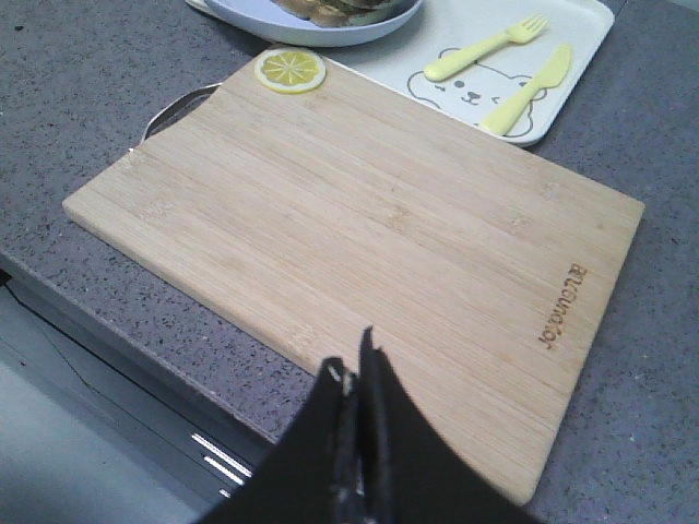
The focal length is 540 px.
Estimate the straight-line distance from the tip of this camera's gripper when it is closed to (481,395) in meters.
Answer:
0.202

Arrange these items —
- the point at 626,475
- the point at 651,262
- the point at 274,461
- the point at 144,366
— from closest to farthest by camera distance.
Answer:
the point at 274,461
the point at 626,475
the point at 144,366
the point at 651,262

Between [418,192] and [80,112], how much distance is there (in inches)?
10.78

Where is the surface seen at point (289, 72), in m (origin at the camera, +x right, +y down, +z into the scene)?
(-0.047, -0.147, 0.448)

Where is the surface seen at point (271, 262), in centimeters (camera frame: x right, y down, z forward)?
(-4.8, 0.8, 34.2)

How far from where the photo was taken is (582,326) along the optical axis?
330 millimetres

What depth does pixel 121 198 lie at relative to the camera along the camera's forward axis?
14.31 inches

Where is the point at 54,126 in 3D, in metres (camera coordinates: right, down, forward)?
(-0.225, -0.095, 0.417)

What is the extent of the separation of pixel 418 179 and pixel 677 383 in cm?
20.9

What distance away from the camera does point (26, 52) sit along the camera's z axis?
0.466 metres

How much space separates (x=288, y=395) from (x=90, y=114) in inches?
11.12

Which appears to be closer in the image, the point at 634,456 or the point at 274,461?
the point at 274,461

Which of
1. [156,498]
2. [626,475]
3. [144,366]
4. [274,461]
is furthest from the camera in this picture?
[156,498]

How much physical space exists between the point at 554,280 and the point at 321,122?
207mm

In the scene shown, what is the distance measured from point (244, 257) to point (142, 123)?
0.164 metres

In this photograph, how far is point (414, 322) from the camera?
0.323 metres

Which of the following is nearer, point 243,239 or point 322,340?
point 322,340

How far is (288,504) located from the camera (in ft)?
0.211

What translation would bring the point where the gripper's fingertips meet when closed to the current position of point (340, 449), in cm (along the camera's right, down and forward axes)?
(-0.4, -0.3, -3.7)

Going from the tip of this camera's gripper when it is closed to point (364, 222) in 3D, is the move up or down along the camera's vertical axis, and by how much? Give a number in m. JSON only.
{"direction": "up", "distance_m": 0.050}

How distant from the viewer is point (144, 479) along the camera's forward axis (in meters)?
1.099

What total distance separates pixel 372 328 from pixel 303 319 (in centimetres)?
4.2

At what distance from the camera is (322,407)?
9.0cm

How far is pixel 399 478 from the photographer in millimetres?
70

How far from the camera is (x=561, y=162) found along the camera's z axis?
1.446ft

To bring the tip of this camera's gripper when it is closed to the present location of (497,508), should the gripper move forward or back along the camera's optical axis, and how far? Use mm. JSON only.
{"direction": "back", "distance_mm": 54}

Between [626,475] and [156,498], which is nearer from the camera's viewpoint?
[626,475]
